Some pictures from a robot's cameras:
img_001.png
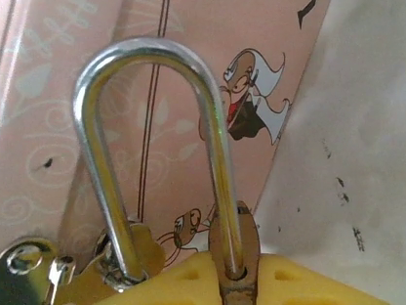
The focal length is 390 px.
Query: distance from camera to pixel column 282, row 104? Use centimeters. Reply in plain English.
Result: Depth: 11.5 cm.
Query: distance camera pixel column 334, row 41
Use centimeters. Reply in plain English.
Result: The camera is 11.1 cm from pixel column 334, row 41.
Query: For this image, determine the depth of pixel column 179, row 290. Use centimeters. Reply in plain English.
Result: The depth is 7.5 cm.
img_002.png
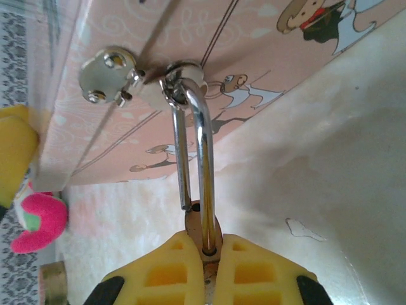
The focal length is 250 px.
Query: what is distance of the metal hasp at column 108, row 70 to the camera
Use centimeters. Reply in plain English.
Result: Depth: 6.5 cm.
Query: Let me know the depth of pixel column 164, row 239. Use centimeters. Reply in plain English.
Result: It's about 19.4 cm away.
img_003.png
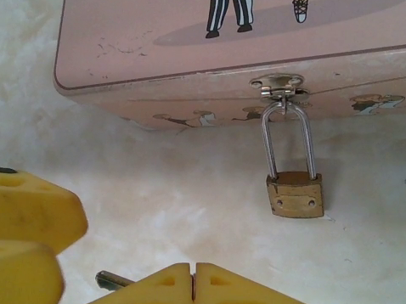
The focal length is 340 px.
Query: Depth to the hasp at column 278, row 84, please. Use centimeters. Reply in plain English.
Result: Around 14.8 cm.
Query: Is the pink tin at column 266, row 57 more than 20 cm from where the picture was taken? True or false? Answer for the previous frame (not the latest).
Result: False.
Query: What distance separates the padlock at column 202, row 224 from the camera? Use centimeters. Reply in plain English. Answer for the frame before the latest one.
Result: That's 8.4 cm.
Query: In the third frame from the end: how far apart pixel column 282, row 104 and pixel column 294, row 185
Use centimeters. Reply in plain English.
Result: Around 2.5 cm.
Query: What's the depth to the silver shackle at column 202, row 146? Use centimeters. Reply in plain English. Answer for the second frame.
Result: Its depth is about 7.2 cm.
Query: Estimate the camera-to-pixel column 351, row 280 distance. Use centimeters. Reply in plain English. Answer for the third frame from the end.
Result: Depth: 10.5 cm.
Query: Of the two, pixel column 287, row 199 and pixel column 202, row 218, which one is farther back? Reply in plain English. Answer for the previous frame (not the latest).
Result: Pixel column 287, row 199 lies farther out.
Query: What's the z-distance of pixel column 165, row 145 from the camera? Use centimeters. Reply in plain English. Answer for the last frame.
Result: Depth: 24.8 cm.
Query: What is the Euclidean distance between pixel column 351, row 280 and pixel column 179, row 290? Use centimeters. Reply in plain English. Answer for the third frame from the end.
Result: Roughly 5.5 cm in a straight line.
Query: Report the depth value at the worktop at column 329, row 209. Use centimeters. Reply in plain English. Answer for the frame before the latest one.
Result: Around 9.5 cm.
